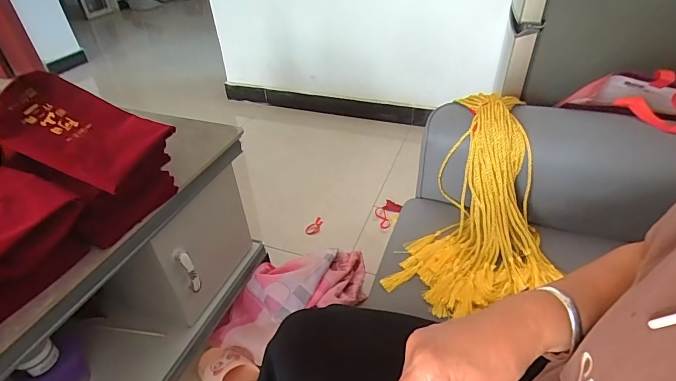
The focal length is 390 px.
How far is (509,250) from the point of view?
2.056ft

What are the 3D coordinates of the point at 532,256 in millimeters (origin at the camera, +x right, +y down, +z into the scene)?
(303, 103, 601)

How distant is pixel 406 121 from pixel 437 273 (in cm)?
133.6

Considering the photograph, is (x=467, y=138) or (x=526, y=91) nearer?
(x=467, y=138)

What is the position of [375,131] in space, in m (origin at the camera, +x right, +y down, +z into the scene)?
(0.177, -0.280, 1.843)

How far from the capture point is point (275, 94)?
1858 mm

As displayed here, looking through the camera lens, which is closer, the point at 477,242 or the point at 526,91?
the point at 477,242

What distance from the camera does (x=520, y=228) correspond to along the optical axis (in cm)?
64.2

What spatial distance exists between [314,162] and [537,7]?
4.214 ft

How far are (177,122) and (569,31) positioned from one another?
3.178 ft

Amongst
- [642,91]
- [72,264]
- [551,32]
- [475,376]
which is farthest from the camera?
[551,32]

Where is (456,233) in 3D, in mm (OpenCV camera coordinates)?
(207, 75, 677)

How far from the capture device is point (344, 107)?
1817 millimetres

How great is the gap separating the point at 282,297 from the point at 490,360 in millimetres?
679

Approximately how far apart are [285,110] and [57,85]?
54.10 inches

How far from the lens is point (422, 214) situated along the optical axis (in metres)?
0.76

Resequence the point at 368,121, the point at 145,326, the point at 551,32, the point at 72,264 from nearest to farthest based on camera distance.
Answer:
the point at 72,264 < the point at 145,326 < the point at 551,32 < the point at 368,121

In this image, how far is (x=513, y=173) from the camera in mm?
655

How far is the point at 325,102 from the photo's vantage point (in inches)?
71.39

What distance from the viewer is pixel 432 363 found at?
0.879 feet

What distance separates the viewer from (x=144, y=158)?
563 mm

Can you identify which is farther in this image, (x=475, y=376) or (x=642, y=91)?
(x=642, y=91)
